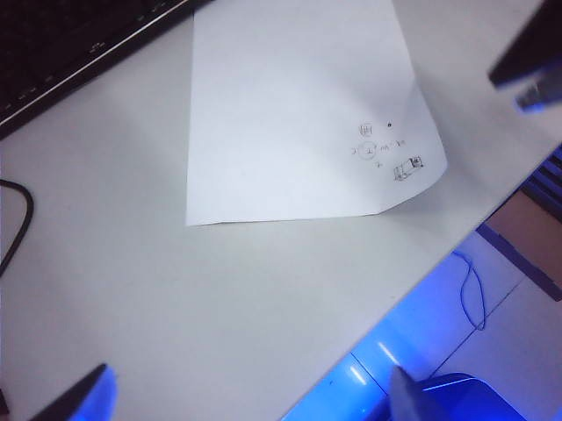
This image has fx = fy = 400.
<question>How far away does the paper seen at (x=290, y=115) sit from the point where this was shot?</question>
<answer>34.5 cm</answer>
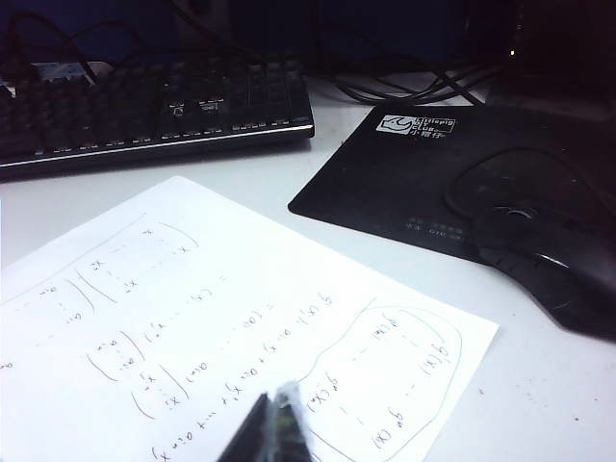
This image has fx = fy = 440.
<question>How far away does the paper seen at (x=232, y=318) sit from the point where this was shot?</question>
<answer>26.4 cm</answer>
